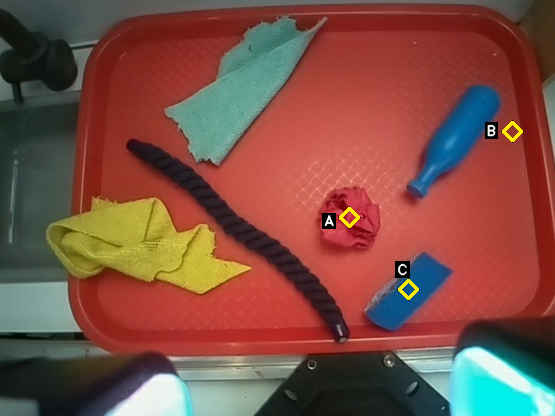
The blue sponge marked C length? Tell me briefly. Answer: That's around 67 mm.
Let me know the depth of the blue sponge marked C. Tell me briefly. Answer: I'd estimate 265 mm.
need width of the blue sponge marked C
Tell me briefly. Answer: 28 mm
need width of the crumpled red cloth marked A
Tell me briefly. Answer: Something like 46 mm.
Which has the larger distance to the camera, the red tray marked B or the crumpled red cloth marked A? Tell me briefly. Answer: The red tray is farther.
